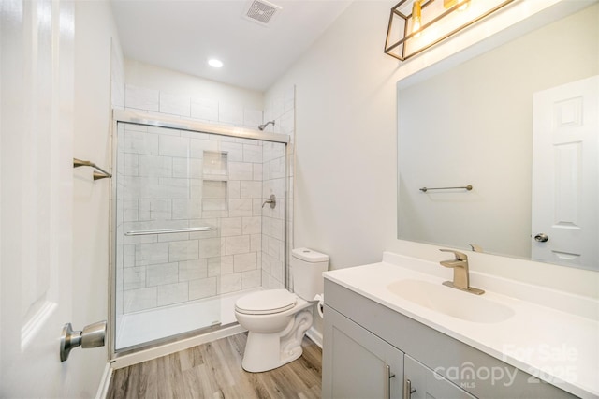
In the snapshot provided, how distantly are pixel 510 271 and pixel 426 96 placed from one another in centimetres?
89

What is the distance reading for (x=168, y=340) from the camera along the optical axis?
1929mm

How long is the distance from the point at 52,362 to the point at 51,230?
237mm

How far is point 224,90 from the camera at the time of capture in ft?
9.55

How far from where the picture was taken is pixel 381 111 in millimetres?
1485

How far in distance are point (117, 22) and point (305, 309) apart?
8.95 ft

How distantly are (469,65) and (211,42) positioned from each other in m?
2.00

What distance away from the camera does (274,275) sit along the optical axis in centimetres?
276

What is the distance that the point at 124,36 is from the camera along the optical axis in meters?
2.08

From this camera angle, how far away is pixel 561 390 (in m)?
0.54

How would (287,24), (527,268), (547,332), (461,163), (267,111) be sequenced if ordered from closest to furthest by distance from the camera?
1. (547,332)
2. (527,268)
3. (461,163)
4. (287,24)
5. (267,111)

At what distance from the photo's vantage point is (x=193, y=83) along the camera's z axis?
9.00ft

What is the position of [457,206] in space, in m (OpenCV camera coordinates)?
(0.75, 0.03, 1.16)

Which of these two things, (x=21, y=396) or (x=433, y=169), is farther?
(x=433, y=169)

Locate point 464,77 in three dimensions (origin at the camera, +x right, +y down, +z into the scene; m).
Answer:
(0.77, -0.57, 1.12)

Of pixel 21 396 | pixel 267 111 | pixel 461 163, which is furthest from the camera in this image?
pixel 267 111

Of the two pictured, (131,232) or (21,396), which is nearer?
(21,396)

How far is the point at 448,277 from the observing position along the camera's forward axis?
1.13m

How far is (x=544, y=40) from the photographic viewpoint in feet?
2.93

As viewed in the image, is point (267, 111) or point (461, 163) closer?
point (461, 163)

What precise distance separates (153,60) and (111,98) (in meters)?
0.93

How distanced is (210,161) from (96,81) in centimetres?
120

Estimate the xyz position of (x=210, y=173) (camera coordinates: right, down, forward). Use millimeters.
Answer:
(-939, -270, 2543)
